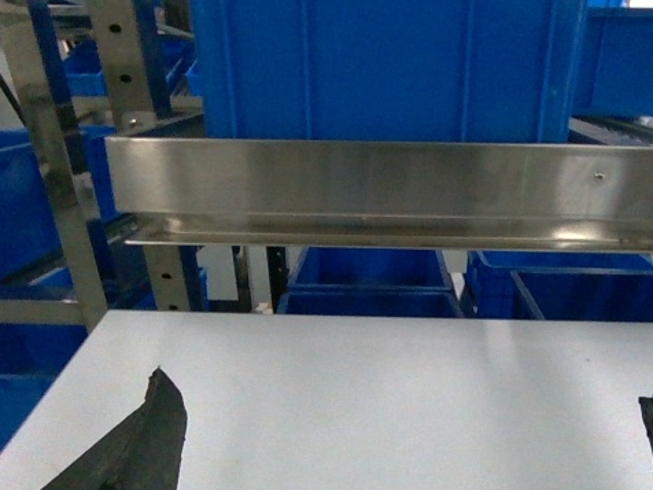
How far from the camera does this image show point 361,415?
0.45m

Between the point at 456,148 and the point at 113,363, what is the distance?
14.61 inches

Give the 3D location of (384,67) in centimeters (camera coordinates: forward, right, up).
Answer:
(47.8, 5.0, 15.0)

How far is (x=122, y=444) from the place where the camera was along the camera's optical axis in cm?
8.5

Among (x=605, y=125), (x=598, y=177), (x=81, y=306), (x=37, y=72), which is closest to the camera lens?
(x=598, y=177)

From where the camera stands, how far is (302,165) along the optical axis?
49.8 cm

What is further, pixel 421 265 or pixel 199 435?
pixel 421 265

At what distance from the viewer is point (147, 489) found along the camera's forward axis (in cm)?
8.8

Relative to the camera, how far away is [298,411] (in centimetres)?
45.9

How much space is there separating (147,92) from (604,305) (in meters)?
1.01

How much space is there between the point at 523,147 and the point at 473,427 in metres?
0.24

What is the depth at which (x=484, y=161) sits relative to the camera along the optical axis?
1.554 ft

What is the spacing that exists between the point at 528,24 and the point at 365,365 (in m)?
0.32

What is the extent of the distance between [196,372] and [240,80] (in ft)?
0.87

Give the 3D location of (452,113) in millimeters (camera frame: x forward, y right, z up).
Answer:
(485, 110, 115)

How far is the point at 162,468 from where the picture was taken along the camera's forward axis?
3.62 inches

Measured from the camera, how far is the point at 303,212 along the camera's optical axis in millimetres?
517

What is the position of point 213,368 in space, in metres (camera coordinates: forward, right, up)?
(0.516, -0.104, -0.115)

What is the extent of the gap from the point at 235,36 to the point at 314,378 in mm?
303

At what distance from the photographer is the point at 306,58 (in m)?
0.48

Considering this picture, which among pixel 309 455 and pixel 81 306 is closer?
pixel 309 455

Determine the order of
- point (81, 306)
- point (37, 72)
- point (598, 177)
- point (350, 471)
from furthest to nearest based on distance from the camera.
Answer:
point (81, 306) → point (37, 72) → point (598, 177) → point (350, 471)

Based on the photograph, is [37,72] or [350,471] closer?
[350,471]
